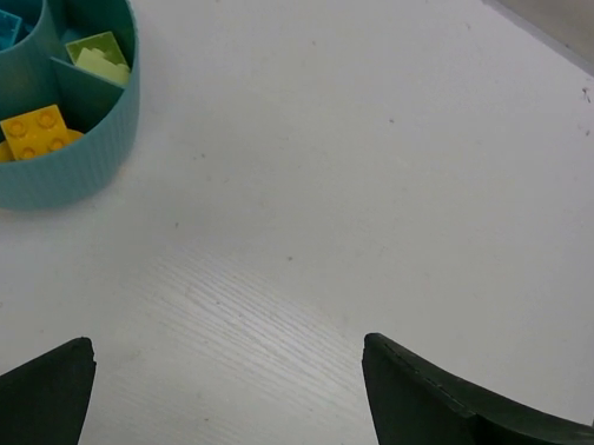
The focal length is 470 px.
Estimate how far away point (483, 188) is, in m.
0.40
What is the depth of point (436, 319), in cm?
36.5
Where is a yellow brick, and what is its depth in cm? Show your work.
Position in the image: (38, 132)
Edges: (9, 142), (65, 123)
Apparent size = sqrt((65 - 9)^2 + (142 - 123)^2) = 59 px
Actual size: about 3.1 cm
Distance from the camera = focal length * actual size / apparent size = 470 * 3.1 / 59 = 24.7 cm
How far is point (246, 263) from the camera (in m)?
0.34
